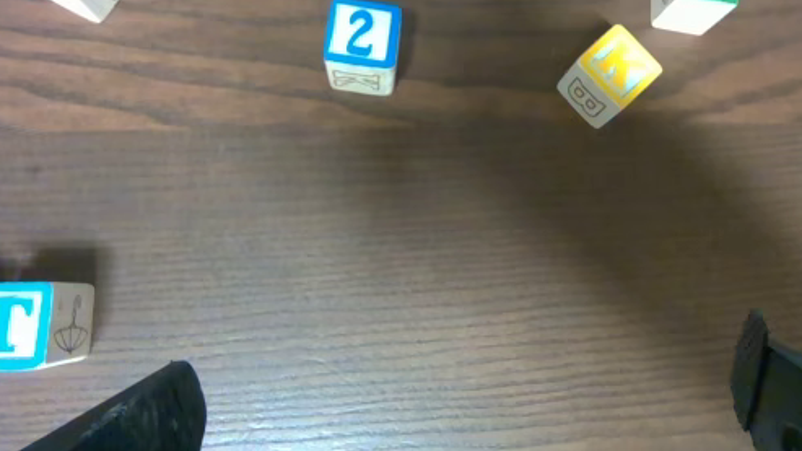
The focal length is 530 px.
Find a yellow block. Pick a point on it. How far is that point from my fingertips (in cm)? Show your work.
Where the fingertips would meet: pixel (457, 401), depth ≈ 9.5 cm
Yellow block: pixel (617, 61), depth ≈ 23.7 cm
Ahead = object depth - fingertip depth = 23.7 - 9.5 = 14.2 cm
Right of the fingertips ≈ 7.1 cm
Down from the fingertips ≈ -10.1 cm
Distance = sqrt(ahead^2 + right^2 + down^2) = sqrt(14.2^2 + 7.1^2 + (-10.1)^2) = 18.8 cm
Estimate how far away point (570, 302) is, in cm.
24.6
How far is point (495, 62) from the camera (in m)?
0.262
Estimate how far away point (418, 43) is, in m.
0.257
